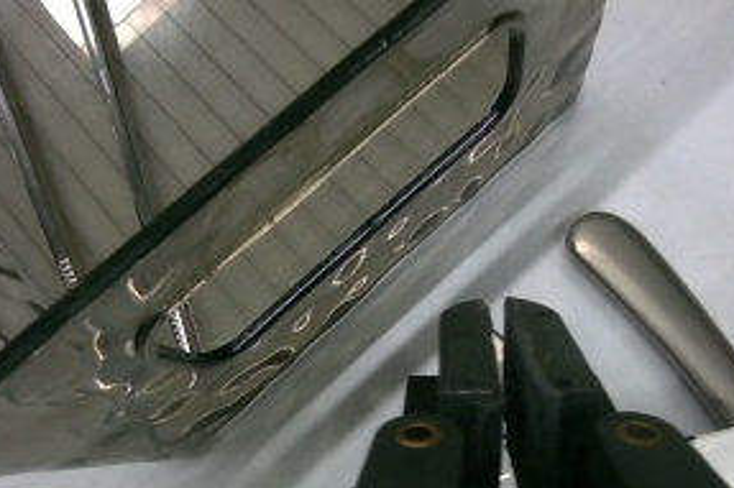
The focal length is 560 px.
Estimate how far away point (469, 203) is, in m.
0.148
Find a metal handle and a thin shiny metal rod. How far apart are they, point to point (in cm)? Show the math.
Metal handle: pixel (615, 249), depth: about 14.0 cm
Thin shiny metal rod: pixel (8, 108), depth: about 16.3 cm
Offset in the image plane: about 17.8 cm
Depth offset = 16.3 - 14.0 = 2.3 cm
Distance = sqrt(offset in the image plane^2 + depth offset^2) = sqrt(17.8^2 + 2.3^2) = 17.9 cm
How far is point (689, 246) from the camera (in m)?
0.141
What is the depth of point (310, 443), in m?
0.136
